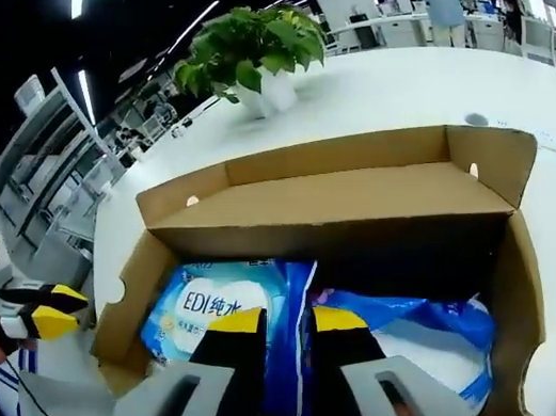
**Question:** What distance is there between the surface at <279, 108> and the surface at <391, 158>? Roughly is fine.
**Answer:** Roughly 38 centimeters.

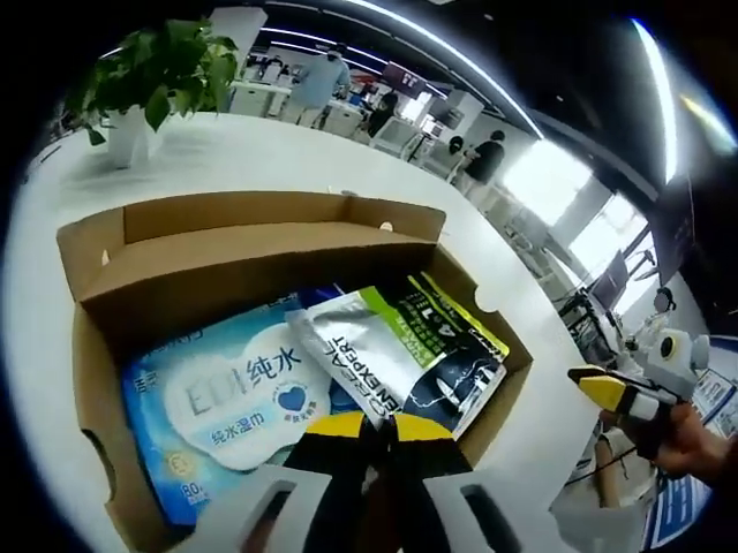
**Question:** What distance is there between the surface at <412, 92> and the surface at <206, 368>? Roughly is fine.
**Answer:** Roughly 333 centimeters.

